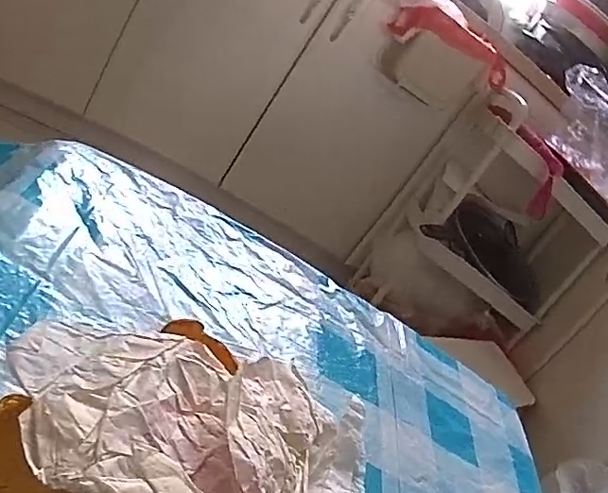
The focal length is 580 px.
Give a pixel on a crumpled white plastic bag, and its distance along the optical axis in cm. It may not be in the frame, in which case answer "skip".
(192, 464), 20.8 cm
